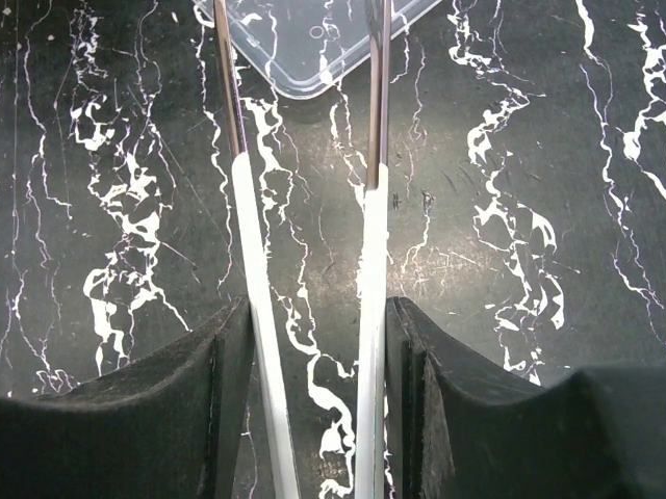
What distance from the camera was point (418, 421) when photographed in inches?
3.65

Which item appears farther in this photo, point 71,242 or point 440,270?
point 71,242

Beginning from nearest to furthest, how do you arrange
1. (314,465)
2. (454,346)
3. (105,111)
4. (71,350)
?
(454,346), (314,465), (71,350), (105,111)

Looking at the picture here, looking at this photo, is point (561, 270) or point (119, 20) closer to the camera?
point (561, 270)

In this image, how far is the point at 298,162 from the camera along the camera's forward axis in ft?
1.07

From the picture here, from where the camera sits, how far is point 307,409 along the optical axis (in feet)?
0.96

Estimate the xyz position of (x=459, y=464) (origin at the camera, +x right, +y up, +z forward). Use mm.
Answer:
(18, -31, 64)

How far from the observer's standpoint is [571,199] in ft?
1.00

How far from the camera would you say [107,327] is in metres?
0.32

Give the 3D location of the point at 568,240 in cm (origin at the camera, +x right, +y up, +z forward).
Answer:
(15.9, 0.6, 29.9)

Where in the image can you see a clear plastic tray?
(310, 31)

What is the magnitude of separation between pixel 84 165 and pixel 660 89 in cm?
42.5

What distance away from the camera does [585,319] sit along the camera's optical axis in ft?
0.94

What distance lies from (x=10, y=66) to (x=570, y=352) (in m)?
0.47

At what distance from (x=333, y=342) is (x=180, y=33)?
0.880 feet

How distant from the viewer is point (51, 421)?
0.04 meters

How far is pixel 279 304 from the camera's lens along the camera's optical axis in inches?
12.10

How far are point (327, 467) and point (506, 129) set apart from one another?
0.26 metres
